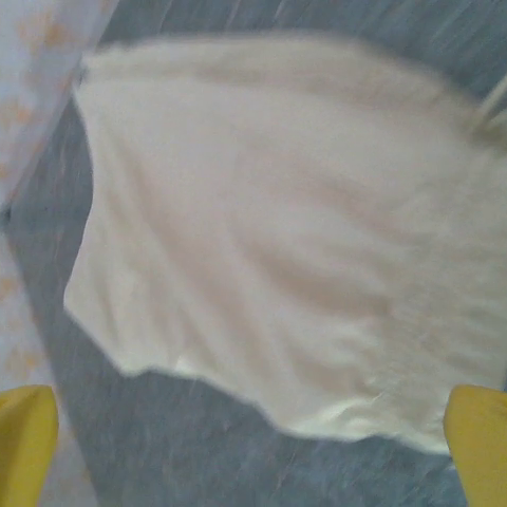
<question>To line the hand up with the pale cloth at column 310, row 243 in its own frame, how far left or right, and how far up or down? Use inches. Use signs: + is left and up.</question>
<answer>[-1.3, -1.1]</answer>
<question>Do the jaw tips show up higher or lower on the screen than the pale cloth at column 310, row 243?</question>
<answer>lower</answer>
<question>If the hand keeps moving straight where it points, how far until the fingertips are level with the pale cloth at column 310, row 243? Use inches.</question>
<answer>5.8</answer>
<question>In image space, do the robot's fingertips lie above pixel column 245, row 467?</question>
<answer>yes</answer>
